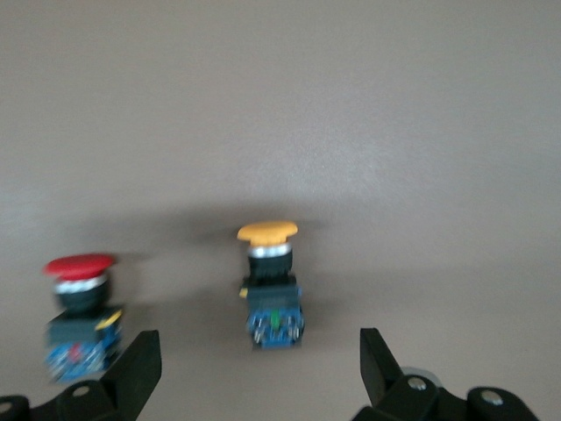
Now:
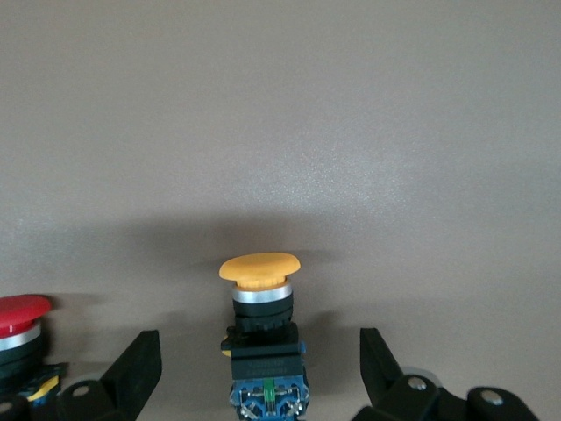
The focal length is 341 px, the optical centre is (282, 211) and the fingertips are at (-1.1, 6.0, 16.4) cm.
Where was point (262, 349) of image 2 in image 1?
[269, 288]
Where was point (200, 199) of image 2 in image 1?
[220, 182]
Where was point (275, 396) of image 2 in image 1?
[279, 325]
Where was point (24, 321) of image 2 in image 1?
[91, 272]
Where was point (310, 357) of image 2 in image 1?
[306, 302]
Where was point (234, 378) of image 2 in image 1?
[249, 310]
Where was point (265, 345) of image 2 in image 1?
[271, 285]
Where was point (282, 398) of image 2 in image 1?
[284, 324]
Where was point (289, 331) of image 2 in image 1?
[289, 277]
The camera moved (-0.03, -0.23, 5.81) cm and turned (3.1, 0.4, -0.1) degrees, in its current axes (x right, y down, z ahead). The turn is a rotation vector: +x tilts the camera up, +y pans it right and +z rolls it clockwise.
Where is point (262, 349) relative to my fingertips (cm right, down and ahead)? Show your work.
In image 1: (269, 288)
Lens distortion: small
Corrected for the turn = (269, 288) rotated by (-3.1, -0.4, 0.1) degrees = (266, 308)
Shift in y = 308 - 349 = -41 px
Pixels from centre = 308 - 211 = 97 px
Depth = (focal length · move down - pixels from centre · move ahead) / shift = (341 · (-0.23) - 97 · 5.81) / (-41) = (-78.43 - 563.57) / (-41) = -642 / (-41) = 15.7 cm
Right of the camera = (x - centre x) · depth / focal length = (262 - 282) · 15.7 / 341 = -0.9 cm
Down from the camera = (y - centre y) · depth / focal length = (349 - 211) · 15.7 / 341 = 6.4 cm
From the fingertips = (right, down, depth) - fingertips = (-0.9, 6.4, 15.7) - (-1.1, 6.0, 16.4) = (0.2, 0.4, -0.7) cm
Between the fingers? yes
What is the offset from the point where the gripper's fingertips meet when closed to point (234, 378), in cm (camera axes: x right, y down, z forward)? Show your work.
In image 1: (249, 310)
Lens distortion: small
Corrected for the turn = (249, 310) rotated by (-3.1, -0.4, 0.1) degrees = (246, 330)
Shift in y = 330 - 378 = -48 px
Pixels from centre = 330 - 211 = 119 px
Depth = (focal length · move down - pixels from centre · move ahead) / shift = (341 · (-0.23) - 119 · 5.81) / (-48) = (-78.43 - 691.39) / (-48) = -769.82 / (-48) = 16.0 cm
Right of the camera = (x - centre x) · depth / focal length = (234 - 282) · 16.0 / 341 = -2.3 cm
Down from the camera = (y - centre y) · depth / focal length = (378 - 211) · 16.0 / 341 = 7.8 cm
From the fingertips = (right, down, depth) - fingertips = (-2.3, 7.8, 16.0) - (-1.1, 6.0, 16.4) = (-1.2, 1.8, -0.4) cm
Between the fingers? no
